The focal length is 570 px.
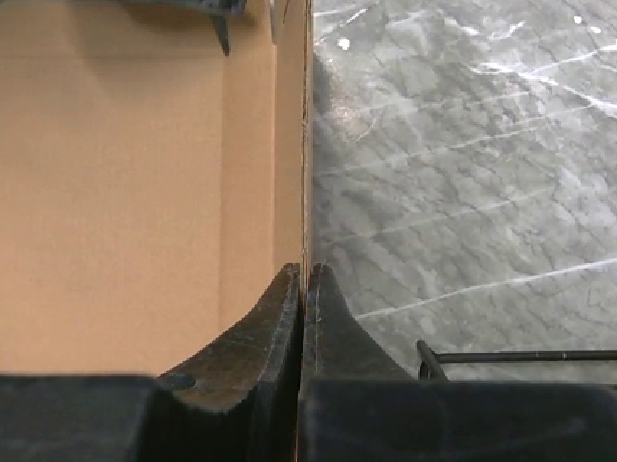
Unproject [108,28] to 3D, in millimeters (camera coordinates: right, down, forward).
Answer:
(-103, -105, 292)

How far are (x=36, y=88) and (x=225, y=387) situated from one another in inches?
10.79

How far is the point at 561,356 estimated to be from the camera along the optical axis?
0.922ft

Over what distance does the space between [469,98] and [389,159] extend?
0.169 feet

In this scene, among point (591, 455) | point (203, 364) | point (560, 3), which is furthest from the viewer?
point (560, 3)

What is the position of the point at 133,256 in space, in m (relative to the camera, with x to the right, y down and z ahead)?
(-0.089, 0.013, 0.292)

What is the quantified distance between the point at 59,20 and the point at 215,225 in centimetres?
13.5

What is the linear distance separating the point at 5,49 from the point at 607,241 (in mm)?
328

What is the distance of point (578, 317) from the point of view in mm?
285

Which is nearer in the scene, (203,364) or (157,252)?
(203,364)

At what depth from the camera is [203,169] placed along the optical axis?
289mm

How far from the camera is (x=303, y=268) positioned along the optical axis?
5.48 inches

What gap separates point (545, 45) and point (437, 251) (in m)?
0.12

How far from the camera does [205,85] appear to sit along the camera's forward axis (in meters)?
0.29

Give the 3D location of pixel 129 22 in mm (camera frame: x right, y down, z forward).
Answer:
(-93, -108, 291)

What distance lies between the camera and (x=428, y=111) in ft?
0.94

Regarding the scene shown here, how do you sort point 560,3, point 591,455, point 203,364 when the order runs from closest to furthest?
point 591,455, point 203,364, point 560,3

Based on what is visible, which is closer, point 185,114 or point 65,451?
point 65,451

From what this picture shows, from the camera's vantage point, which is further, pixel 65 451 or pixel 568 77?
pixel 568 77

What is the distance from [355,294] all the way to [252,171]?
0.08m

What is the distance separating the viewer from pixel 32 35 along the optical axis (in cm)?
29.6

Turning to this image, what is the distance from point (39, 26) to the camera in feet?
0.97

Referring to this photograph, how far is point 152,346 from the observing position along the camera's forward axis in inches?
11.54
